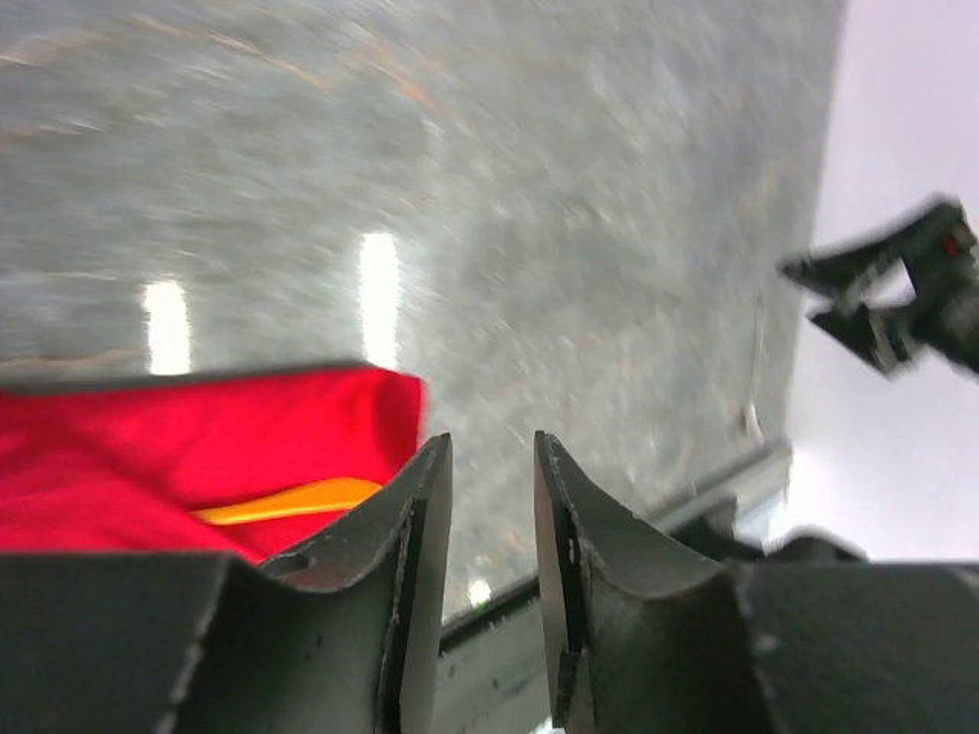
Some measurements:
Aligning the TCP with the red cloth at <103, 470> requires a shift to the left.
